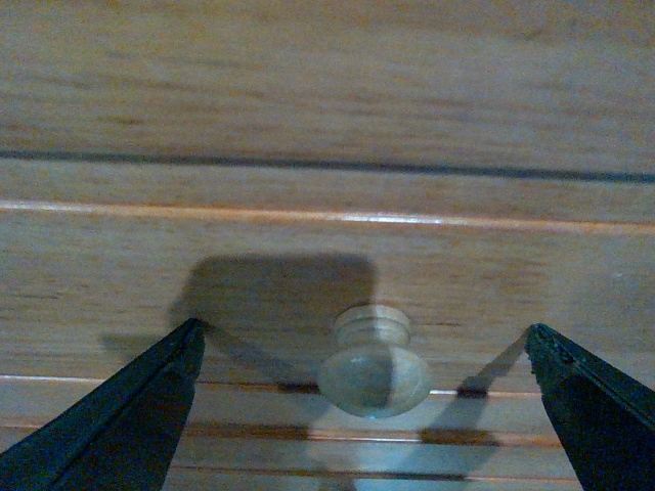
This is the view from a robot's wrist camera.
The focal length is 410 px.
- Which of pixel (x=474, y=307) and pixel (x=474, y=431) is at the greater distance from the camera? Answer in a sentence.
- Of pixel (x=474, y=307) and pixel (x=474, y=431), the camera is farther from pixel (x=474, y=431).
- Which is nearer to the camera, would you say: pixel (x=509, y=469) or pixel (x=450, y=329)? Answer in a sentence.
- Of the two, pixel (x=509, y=469) and pixel (x=450, y=329), the one nearest the camera is pixel (x=450, y=329).
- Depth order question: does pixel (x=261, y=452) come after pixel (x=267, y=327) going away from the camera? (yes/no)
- yes
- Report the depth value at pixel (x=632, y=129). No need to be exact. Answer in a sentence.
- The distance from the camera to pixel (x=632, y=129) comes out to 63 millimeters.
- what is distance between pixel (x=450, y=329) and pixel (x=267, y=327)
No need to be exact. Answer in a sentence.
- The distance of pixel (x=450, y=329) from pixel (x=267, y=327) is about 45 millimeters.
